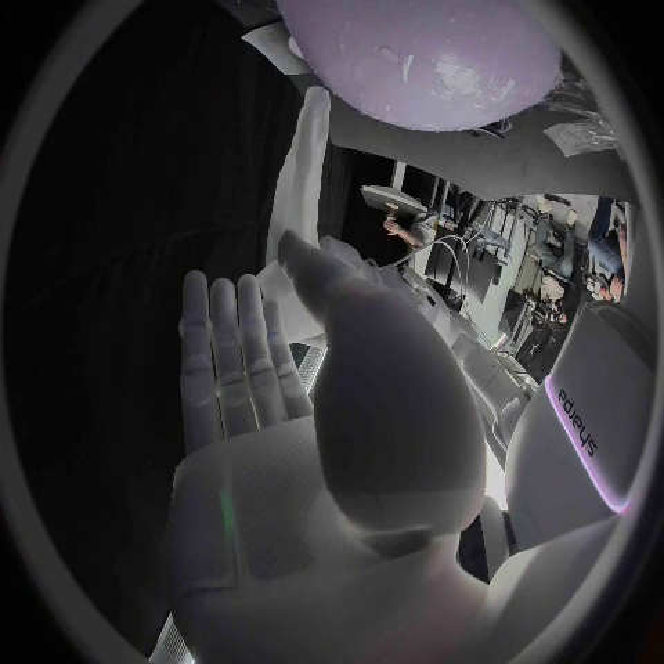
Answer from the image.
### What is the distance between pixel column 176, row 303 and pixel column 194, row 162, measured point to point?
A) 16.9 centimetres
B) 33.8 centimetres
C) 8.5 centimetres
B

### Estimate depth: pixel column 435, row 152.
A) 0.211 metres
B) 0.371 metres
B

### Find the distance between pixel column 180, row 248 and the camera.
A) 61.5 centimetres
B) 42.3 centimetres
B

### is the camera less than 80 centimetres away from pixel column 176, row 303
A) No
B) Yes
B

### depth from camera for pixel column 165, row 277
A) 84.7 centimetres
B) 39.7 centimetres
B

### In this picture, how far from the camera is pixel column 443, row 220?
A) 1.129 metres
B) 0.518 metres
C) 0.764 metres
A

